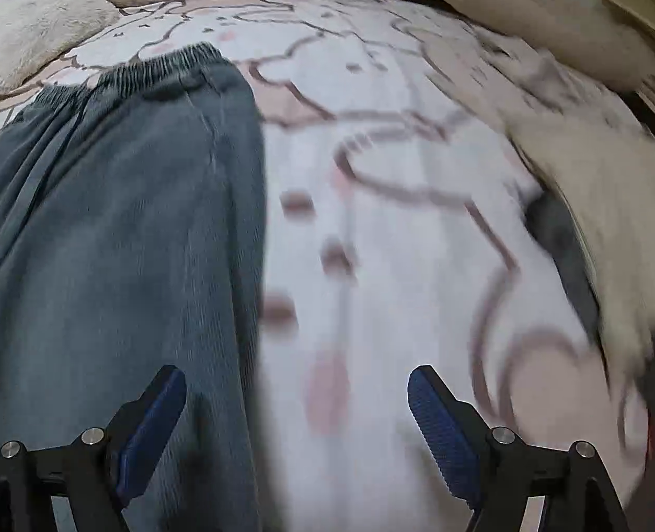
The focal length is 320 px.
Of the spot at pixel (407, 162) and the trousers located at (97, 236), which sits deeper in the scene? the spot at pixel (407, 162)
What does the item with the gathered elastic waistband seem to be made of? It seems to be made of a soft, ribbed fabric.
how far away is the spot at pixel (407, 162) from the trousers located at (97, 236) 26 centimeters
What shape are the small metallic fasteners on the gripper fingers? Round
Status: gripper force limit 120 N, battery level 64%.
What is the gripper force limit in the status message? 120 N
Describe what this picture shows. A pair of grey-blue trousers lies on a white and pink patterned bedcover, with light-coloured fluffy items around the edges and two black gripper fingers in the foreground.
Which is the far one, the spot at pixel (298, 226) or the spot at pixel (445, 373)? the spot at pixel (298, 226)
